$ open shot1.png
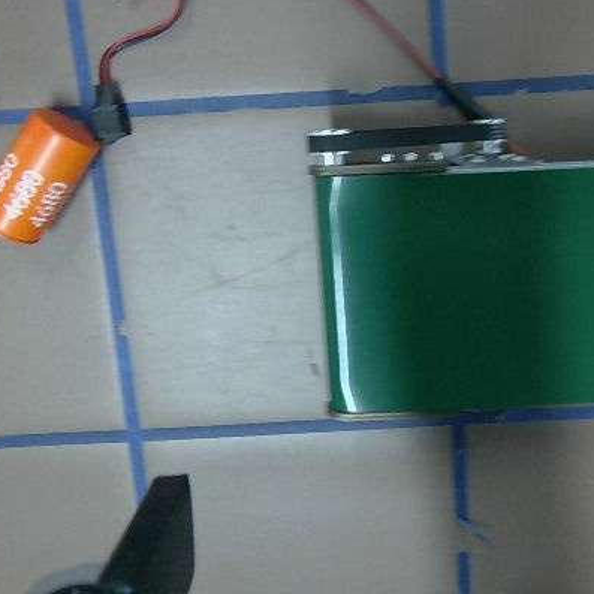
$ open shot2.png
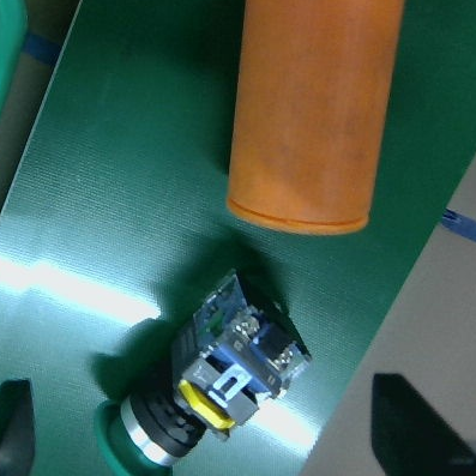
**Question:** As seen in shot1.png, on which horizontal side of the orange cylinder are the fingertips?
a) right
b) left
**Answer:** a) right

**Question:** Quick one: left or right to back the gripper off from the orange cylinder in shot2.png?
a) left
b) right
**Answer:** a) left

